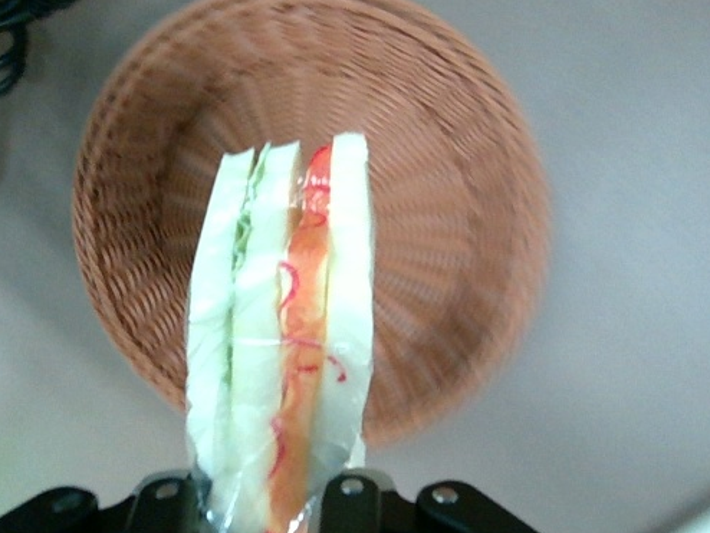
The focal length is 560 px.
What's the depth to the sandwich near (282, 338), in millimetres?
131 mm.
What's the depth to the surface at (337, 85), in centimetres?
35.4 cm.
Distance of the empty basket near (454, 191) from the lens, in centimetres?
36.0 cm.
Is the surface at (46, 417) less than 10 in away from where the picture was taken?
Nope.
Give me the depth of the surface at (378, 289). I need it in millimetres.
384 mm.
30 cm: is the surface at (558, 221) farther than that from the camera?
Yep.
